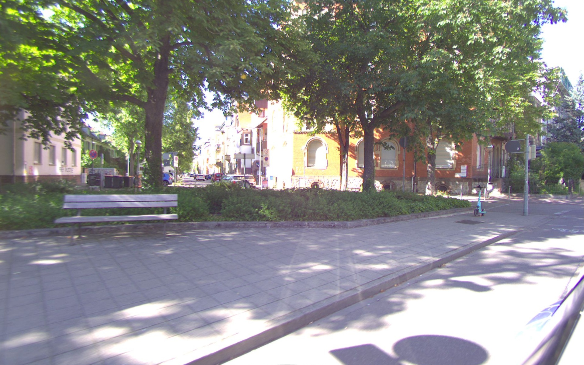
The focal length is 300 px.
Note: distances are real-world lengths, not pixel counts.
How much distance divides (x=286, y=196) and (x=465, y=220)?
6.66 m

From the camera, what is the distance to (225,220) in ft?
24.0

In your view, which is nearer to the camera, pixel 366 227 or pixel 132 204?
pixel 132 204

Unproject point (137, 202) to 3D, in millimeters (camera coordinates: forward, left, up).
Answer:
(7180, 3578, -534)

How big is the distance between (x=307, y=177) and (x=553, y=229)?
62.8ft

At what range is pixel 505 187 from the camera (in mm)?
24207

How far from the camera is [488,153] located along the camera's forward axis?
2724 centimetres

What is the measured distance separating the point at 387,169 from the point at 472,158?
21.8 ft

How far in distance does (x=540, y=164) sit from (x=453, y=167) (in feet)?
35.7

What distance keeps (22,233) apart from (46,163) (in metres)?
23.5

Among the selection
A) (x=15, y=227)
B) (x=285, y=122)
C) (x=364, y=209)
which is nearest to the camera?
(x=15, y=227)

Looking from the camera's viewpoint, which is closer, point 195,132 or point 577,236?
point 577,236

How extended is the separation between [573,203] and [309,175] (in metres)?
18.1

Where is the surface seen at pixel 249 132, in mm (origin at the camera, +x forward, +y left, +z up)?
(52256, 6652, 7732)

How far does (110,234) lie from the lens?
20.1 feet

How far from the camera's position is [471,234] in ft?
25.2

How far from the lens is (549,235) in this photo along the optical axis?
8228mm

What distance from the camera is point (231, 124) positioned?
203 ft

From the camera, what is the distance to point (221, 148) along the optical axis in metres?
77.0

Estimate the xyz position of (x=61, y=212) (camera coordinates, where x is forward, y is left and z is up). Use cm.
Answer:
(624, 468, -67)

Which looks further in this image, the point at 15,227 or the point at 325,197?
the point at 325,197

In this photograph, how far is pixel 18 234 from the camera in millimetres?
5682

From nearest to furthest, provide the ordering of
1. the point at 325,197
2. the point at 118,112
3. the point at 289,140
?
the point at 325,197, the point at 289,140, the point at 118,112
